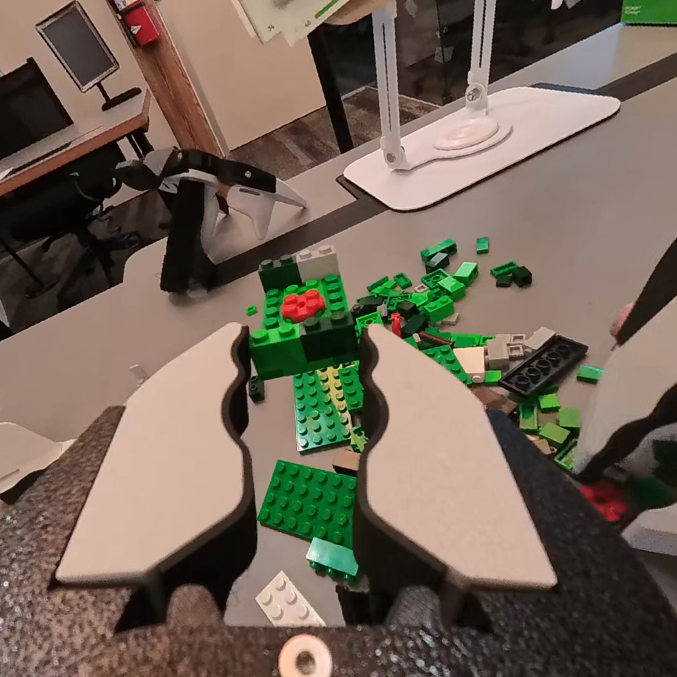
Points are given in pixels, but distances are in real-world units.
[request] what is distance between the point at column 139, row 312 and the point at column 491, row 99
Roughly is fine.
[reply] 46cm
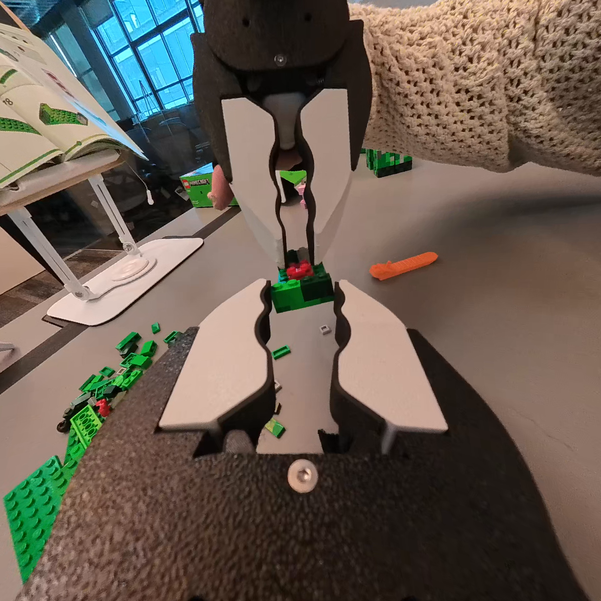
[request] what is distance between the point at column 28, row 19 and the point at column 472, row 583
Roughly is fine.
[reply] 693cm
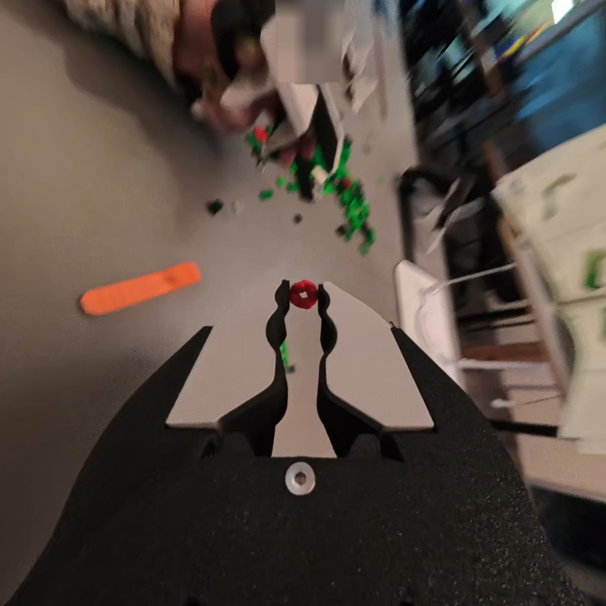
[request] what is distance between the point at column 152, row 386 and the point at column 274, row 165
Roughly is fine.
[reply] 29cm
